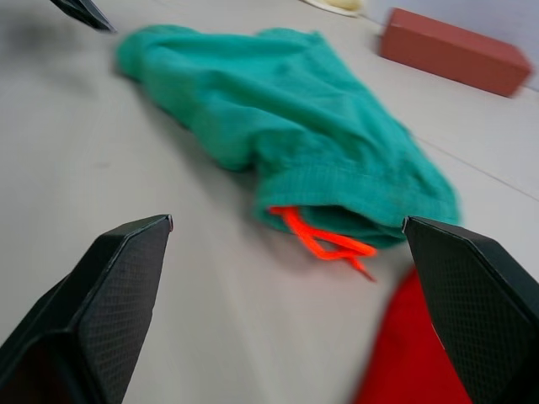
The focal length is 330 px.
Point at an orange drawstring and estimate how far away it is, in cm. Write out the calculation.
Position in the image: (350, 248)
Opposite edges: (315, 256), (329, 232)
Size in the image = √((329 - 315)² + (256 - 232)²) = 28 px
Real size ≈ 1.8 cm
Depth = focal length × real size / size in the image = 330 × 1.8 / 28 = 21.2 cm
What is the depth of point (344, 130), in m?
0.209
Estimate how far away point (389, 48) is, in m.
0.533
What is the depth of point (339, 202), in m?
0.195
